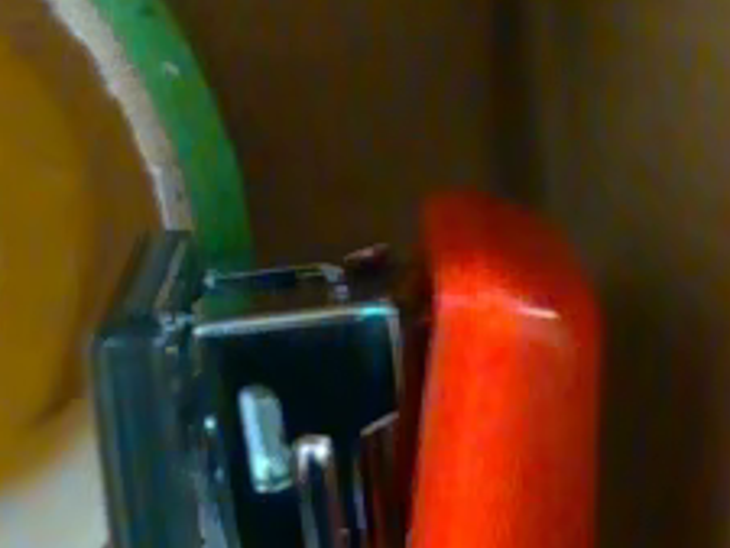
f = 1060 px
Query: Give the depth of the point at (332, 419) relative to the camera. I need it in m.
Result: 0.072 metres
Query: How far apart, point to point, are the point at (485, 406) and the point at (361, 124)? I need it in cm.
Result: 7.0 centimetres
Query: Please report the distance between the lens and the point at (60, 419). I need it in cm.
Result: 12.5 centimetres
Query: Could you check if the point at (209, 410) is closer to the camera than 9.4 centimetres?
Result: yes
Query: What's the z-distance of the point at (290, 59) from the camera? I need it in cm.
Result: 12.9 centimetres
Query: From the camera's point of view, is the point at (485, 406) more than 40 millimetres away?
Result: yes
